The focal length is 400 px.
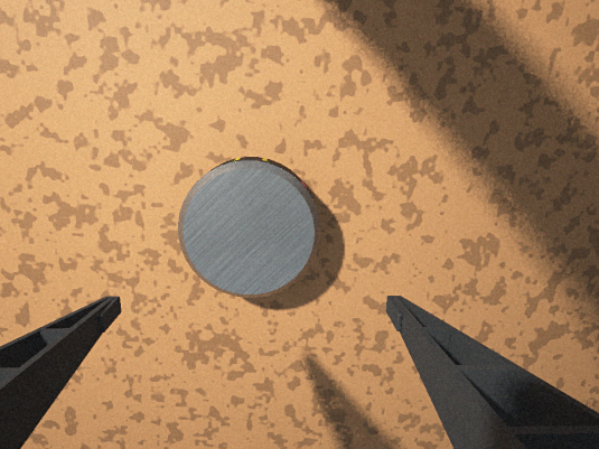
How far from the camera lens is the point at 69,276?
0.27 metres

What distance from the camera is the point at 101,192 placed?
10.10 inches

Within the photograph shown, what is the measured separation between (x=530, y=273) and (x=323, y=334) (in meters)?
0.15

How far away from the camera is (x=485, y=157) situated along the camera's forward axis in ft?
0.87

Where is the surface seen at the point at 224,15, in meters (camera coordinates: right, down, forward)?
(-0.044, -0.124, 0.235)

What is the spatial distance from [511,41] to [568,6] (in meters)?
0.04

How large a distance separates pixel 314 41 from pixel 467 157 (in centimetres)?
12.3

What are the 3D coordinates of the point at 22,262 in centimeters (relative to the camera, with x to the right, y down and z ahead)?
(-18.8, 2.6, 26.5)

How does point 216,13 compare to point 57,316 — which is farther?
point 57,316

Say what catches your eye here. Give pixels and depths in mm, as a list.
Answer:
- can (249, 227): 232 mm

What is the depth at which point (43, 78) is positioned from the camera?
0.24 meters

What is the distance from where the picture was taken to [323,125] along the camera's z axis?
254mm

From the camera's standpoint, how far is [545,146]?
0.870ft

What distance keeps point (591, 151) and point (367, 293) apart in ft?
0.57

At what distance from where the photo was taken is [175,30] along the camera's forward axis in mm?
236

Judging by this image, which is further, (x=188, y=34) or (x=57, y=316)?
(x=57, y=316)

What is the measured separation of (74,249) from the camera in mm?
265
